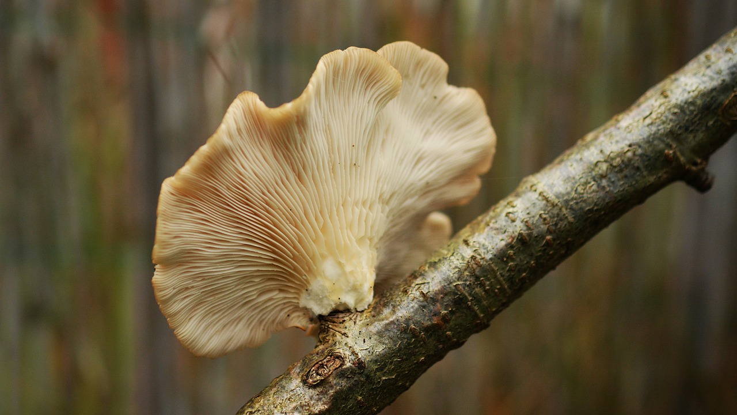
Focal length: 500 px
The bigger of the two, the mushroom located at (315, 196) or the knot on branch located at (692, 171), is the mushroom.
